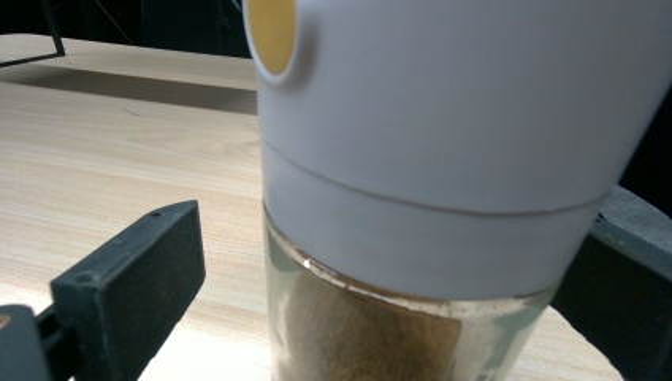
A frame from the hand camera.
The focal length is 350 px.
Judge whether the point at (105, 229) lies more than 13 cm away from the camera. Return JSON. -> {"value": true}
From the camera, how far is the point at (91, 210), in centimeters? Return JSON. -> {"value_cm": 26.9}
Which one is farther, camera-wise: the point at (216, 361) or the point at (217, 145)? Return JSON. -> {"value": "point at (217, 145)"}
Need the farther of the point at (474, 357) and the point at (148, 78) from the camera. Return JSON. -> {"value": "point at (148, 78)"}
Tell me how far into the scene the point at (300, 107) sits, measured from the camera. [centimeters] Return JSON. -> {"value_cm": 6.2}
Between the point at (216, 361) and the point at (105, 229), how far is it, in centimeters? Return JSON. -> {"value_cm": 14.5}
